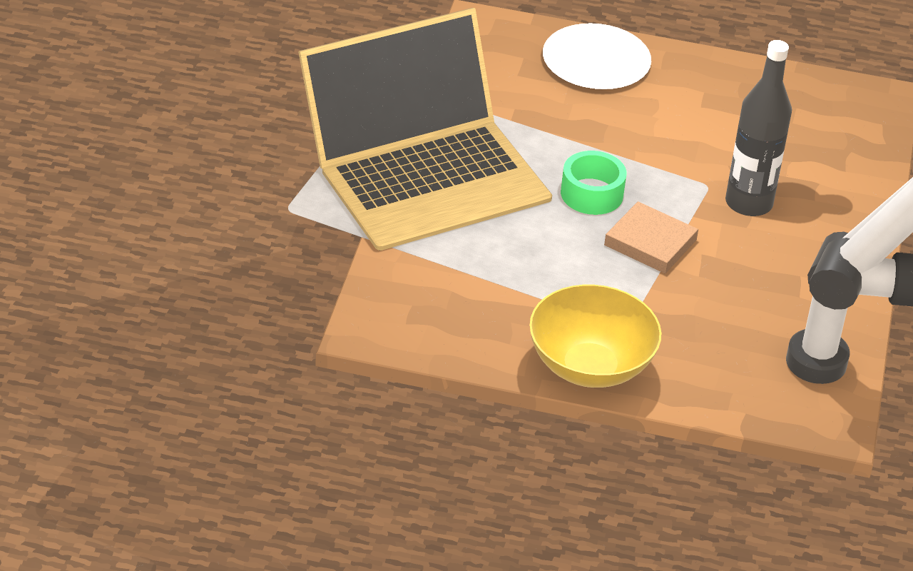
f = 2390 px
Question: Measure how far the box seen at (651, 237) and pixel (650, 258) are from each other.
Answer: 0.04 m

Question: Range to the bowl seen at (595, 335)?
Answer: 3.50 m

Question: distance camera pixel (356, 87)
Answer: 3.74 m

